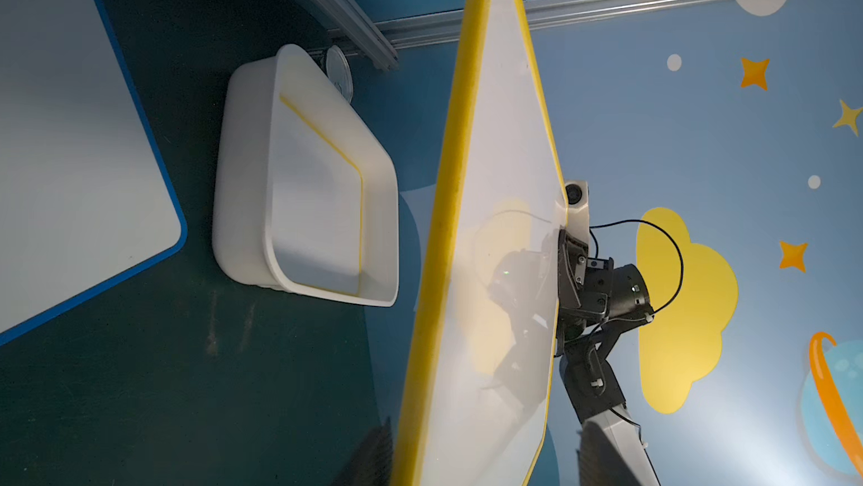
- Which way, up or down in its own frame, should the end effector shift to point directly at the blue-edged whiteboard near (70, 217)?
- It's down in the gripper's frame.
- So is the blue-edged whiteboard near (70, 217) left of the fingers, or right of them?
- left
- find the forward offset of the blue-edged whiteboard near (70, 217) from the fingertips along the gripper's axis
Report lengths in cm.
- About 14.8 cm along the axis.
